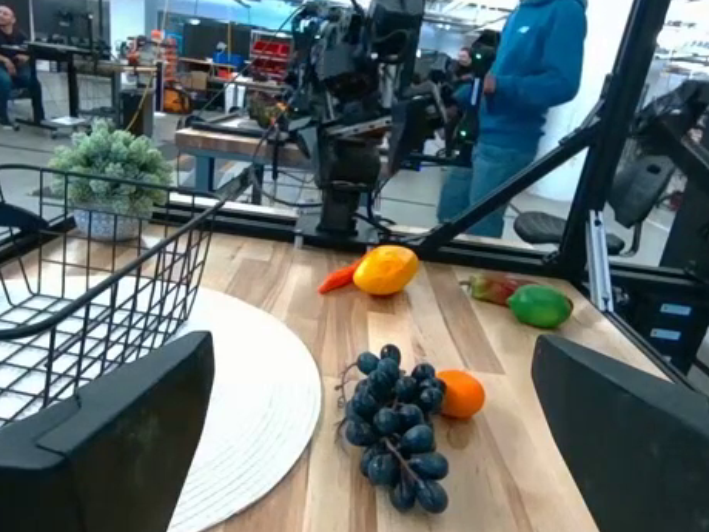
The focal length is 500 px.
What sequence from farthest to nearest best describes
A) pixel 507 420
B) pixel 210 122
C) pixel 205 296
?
pixel 210 122
pixel 205 296
pixel 507 420

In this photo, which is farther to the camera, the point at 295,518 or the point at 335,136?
the point at 335,136

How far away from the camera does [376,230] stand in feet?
2.55

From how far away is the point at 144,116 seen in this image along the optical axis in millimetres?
3749

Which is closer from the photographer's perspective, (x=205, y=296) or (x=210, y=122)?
(x=205, y=296)

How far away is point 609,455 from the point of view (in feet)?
0.28

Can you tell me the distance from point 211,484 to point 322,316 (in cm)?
25.8

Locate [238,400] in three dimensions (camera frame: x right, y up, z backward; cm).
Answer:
(-9.1, -10.5, -38.5)

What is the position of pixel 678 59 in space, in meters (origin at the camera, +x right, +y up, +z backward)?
(2.118, 1.349, -3.305)

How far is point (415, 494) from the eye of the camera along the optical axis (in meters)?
0.31

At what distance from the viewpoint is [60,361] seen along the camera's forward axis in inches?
15.73

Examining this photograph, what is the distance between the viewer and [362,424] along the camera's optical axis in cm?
34.0

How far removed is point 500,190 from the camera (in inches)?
29.19

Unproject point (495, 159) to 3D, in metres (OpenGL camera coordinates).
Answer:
(0.549, 0.415, -1.966)

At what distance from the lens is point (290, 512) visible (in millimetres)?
296

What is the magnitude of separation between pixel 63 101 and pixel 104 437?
5266 millimetres

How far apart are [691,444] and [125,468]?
0.255 feet

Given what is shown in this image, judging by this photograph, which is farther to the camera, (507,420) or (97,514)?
(507,420)

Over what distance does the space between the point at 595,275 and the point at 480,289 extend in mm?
186

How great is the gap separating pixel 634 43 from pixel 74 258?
767 mm

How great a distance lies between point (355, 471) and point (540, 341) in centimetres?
26.2

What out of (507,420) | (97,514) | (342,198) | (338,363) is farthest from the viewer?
(342,198)

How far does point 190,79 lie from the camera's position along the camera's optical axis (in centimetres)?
415.5
